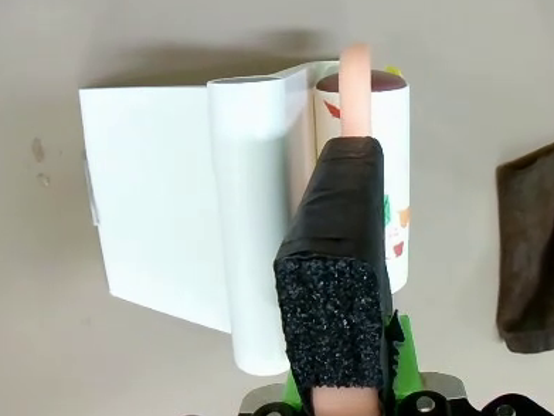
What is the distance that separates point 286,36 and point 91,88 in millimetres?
98

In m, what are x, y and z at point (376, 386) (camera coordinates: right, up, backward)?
(0.020, -0.037, -0.101)

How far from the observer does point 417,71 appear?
0.278 m

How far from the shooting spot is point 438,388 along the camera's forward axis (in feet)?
0.380

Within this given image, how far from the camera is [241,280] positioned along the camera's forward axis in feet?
0.582

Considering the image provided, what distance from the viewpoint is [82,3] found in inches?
8.10

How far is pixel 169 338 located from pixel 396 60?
19.9 cm

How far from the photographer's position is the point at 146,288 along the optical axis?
23.3 centimetres

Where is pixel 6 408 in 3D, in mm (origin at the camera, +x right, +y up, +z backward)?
(-157, -112, -251)

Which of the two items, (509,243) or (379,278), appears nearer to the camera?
(379,278)

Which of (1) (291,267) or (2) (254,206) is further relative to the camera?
(2) (254,206)

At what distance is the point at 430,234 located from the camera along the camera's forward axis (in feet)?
1.045

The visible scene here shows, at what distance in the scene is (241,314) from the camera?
0.600 ft

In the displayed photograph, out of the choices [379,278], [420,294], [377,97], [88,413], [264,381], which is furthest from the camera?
[420,294]

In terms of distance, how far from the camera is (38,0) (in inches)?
7.80

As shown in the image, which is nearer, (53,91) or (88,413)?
(53,91)

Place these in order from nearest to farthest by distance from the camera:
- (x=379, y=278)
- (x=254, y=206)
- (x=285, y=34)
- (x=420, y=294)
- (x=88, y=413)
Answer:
1. (x=379, y=278)
2. (x=254, y=206)
3. (x=285, y=34)
4. (x=88, y=413)
5. (x=420, y=294)

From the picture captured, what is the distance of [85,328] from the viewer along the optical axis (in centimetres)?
25.5

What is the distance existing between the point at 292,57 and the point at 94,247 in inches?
5.38

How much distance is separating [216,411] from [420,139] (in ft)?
0.682

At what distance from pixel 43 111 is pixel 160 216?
0.248 feet

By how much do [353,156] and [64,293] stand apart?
175 millimetres

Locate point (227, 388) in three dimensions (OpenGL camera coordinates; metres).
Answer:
(-0.032, -0.110, -0.300)
